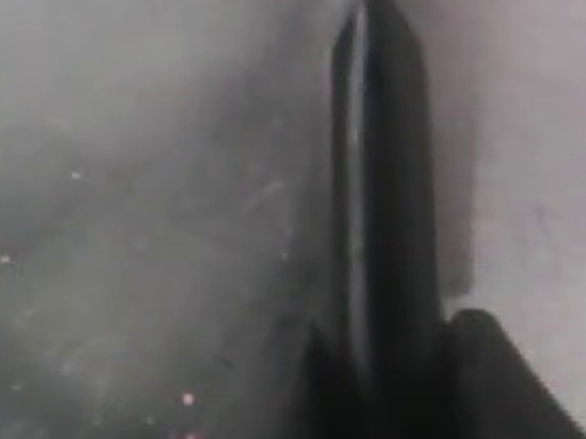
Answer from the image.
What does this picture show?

A blurry close-up of a long, dark, glossy object with a tapered top, set against a hazy grey and pale background.

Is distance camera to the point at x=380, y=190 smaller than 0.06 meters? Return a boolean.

false

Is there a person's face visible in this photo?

No, there is no face in view.

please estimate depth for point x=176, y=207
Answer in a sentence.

The depth is 0.128 meters.

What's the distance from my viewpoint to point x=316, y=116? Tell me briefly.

Somewhere near 0.124 meters.

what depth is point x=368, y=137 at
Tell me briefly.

Depth: 0.115 meters.

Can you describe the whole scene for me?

A long, dark object with a shiny streak along it rises from the bottom of the frame and narrows towards the top, with another dark, rounded shape at the lower right. The left side of the background is a murky grey with a few small bright and pinkish specks, while the right side is paler. The whole image is blurry, so it's hard to tell exactly what the surfaces are.

